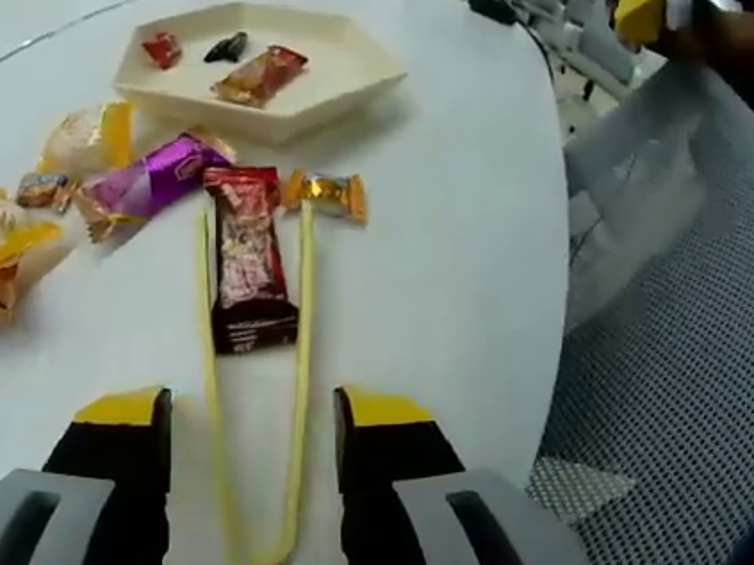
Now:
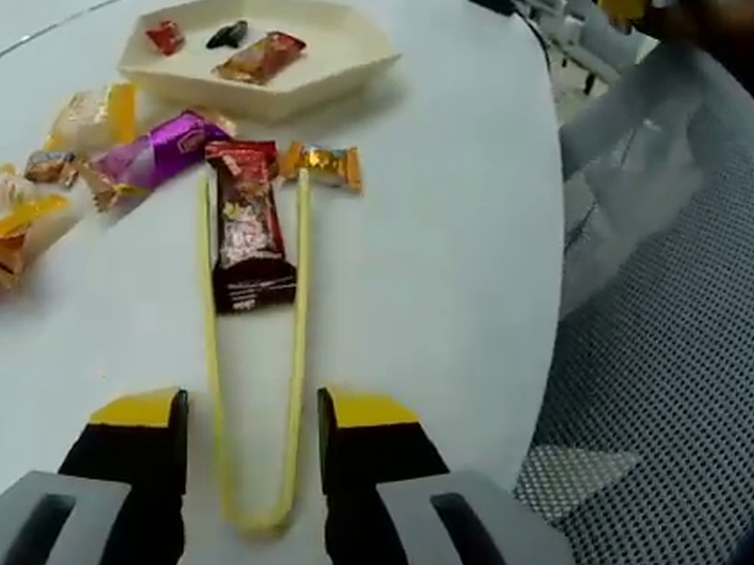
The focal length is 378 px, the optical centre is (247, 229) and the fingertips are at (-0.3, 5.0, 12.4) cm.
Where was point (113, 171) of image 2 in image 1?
[107, 201]
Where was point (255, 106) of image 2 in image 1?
[255, 128]
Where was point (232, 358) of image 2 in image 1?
[232, 400]
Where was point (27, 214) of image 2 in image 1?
[19, 244]
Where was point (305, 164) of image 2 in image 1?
[307, 195]
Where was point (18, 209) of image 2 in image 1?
[10, 237]
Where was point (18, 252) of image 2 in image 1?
[11, 282]
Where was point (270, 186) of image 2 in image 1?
[270, 218]
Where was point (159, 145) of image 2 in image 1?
[155, 171]
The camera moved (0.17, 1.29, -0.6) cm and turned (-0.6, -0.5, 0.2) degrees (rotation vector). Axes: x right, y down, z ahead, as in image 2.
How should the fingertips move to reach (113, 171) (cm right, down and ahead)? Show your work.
In image 1: (107, 201)
Lens distortion: small
Corrected for the turn = (107, 201) rotated by (0.6, 0.5, -0.2) degrees = (111, 198)
Parallax in y = 198 - 171 = 27 px
Pixels from centre = 198 - 229 = -31 px
Depth = (focal length * move down - pixels from centre * move ahead) / parallax = (378 * 1.29 - (-31) * (-0.6)) / 27 = (487.62 - 18.6) / 27 = 469.02 / 27 = 17.4 cm
Right of the camera: about -6.5 cm
Down from the camera: about -2.8 cm
From the fingertips = (right, down, depth) - fingertips = (-6.5, -2.8, 17.4) - (-0.3, 5.0, 12.4) = (-6.2, -7.8, 5.0) cm
Is that point where the fingertips would close? no
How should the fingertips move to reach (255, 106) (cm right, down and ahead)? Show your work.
In image 1: (255, 128)
Lens distortion: too large to triangulate
Depth: about 21.1 cm
Right of the camera: about 0.5 cm
Down from the camera: about -7.2 cm
From the fingertips = (right, down, depth) - fingertips = (0.5, -7.2, 21.1) - (-0.3, 5.0, 12.4) = (0.8, -12.2, 8.7) cm
Is that point where the fingertips would close? no
